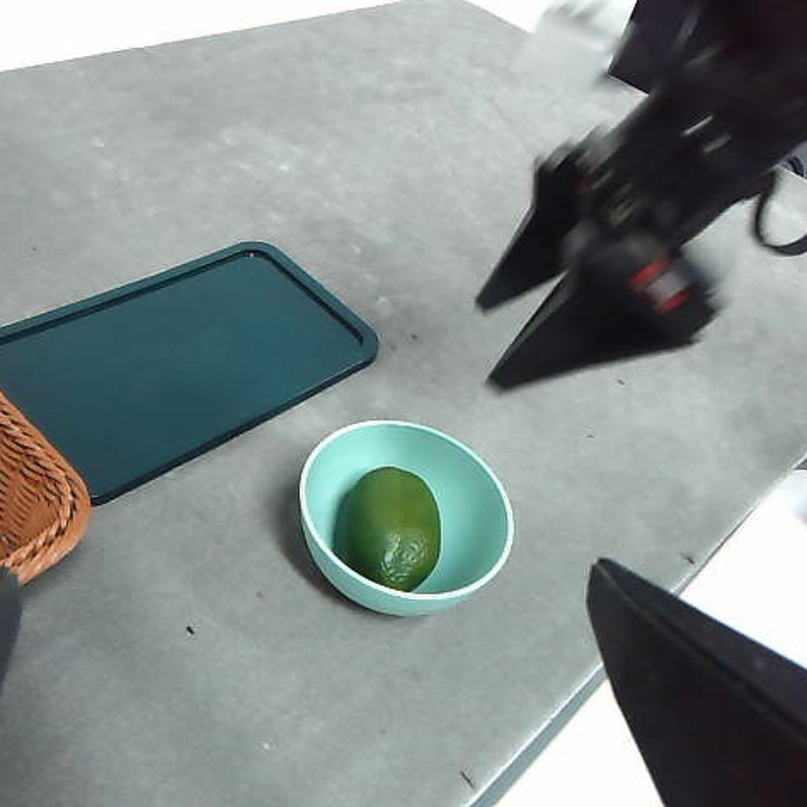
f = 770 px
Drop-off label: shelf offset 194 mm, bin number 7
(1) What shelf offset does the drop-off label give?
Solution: 194 mm
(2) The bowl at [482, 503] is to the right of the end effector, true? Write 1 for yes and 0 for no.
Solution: 1
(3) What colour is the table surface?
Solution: Mottled grey
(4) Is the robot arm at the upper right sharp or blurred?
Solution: The robot arm at the upper right looks blurred, as if it was moving.
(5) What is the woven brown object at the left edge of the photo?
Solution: Basket
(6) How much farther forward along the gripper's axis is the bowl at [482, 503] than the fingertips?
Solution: approx. 12 inches
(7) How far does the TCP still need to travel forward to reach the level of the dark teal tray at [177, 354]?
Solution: approx. 17 inches
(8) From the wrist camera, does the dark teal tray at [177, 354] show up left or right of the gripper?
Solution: left
